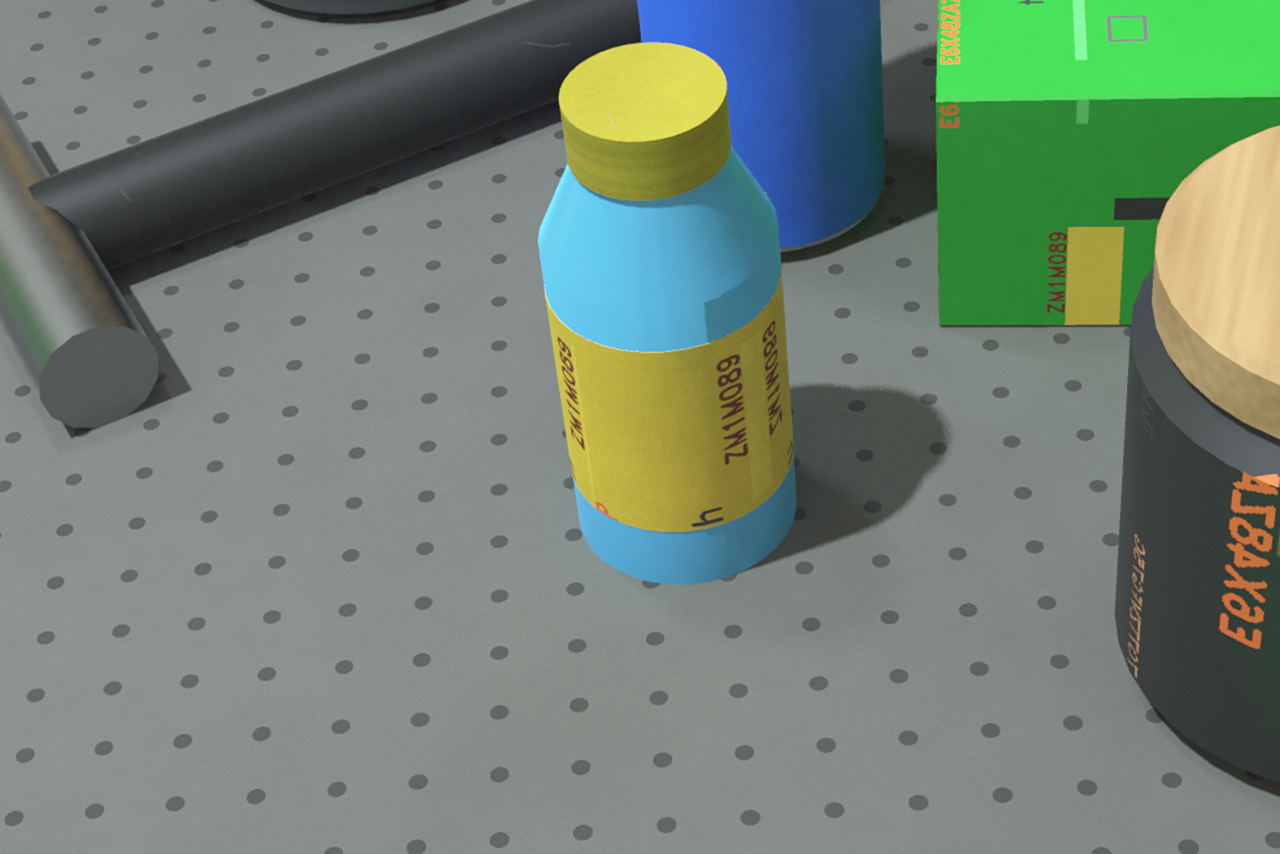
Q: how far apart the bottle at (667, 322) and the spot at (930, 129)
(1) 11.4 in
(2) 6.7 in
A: 2
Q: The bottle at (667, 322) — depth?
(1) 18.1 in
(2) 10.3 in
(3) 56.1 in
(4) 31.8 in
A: 1
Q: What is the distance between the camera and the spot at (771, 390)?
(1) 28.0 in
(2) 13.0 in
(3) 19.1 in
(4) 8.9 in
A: 3
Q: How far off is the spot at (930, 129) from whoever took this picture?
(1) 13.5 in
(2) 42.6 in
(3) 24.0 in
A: 3
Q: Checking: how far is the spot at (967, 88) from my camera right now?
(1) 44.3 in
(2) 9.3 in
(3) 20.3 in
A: 3
